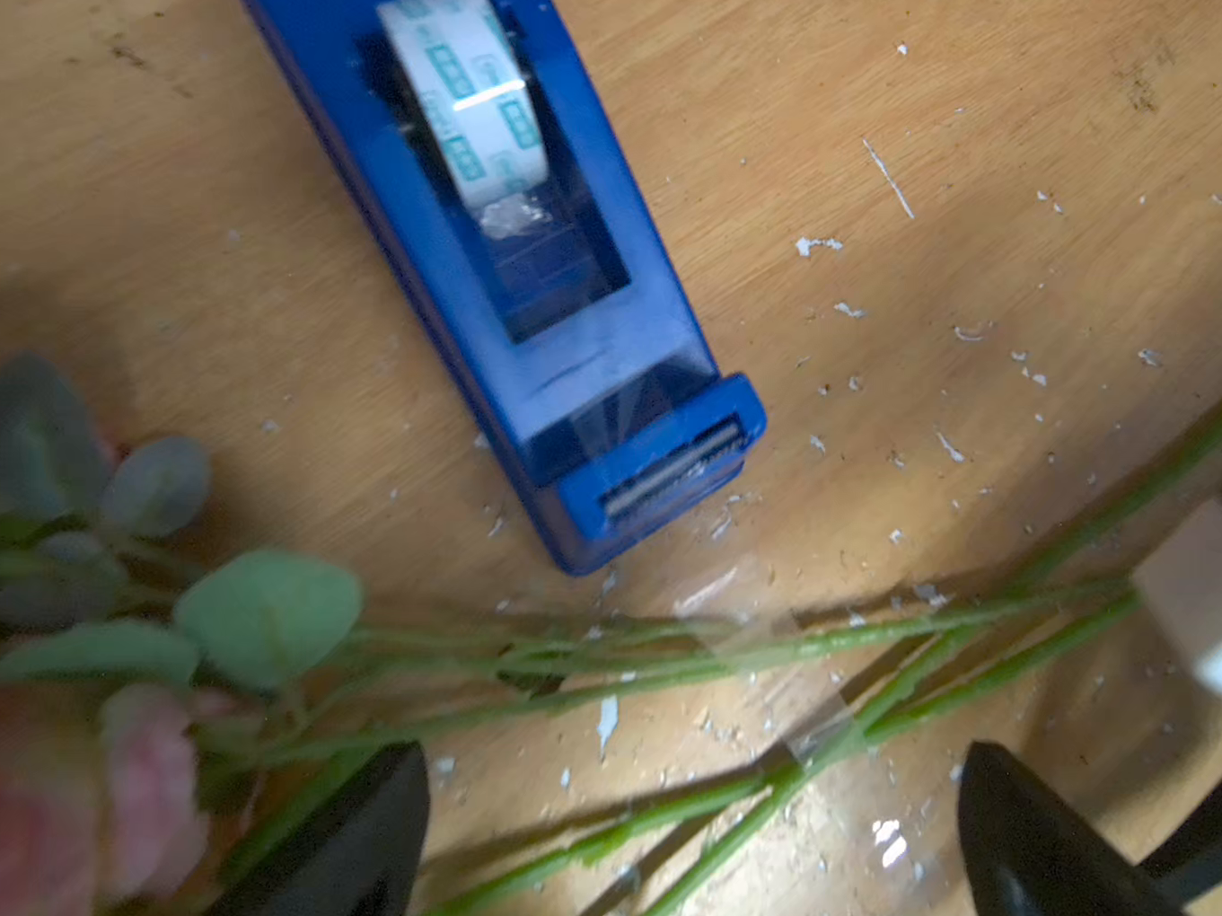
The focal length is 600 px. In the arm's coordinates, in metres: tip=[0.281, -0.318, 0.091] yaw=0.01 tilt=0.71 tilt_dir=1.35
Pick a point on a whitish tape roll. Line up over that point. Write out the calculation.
Whitish tape roll: at (441, 25)
Where the gripper would land: (622, 686)
Error right in the picture ≈ -0.045 m
Error up in the picture ≈ 0.121 m
Picture right, in the arm's axes = (cos(yaw), sin(yaw)) = (cos(0.01), sin(0.01)) = (1.000, 0.010)
Picture up, in the arm's axes = (-sin(yaw), cos(yaw)) = (-0.010, 1.000)
Move = error right × picture right + error up × picture up = -0.045 × (1.000, 0.010) + 0.121 × (-0.010, 1.000) = (-0.046, 0.121) m
Goal = tip + move = (0.281, -0.318) + (-0.046, 0.121) = (0.235, -0.197) m
Length of the move = √((-0.046)² + 0.121²) = 0.129 m
Lined up to begin with (within 0.02 m)? 0.129 ≥ 0.02, so no
